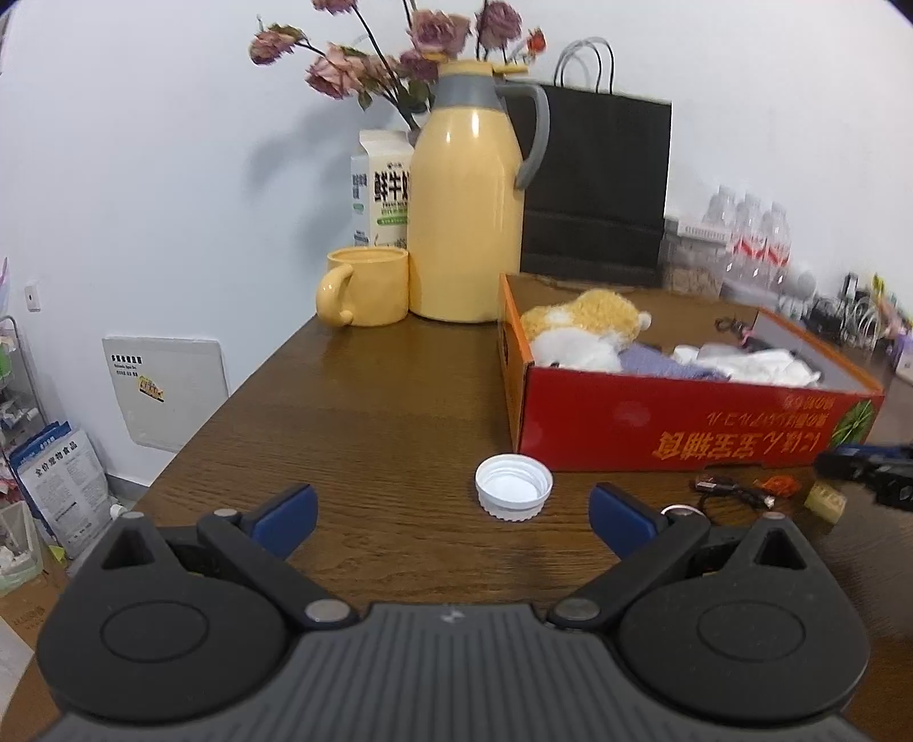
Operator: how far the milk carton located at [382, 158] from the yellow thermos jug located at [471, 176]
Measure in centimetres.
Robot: 14.4 cm
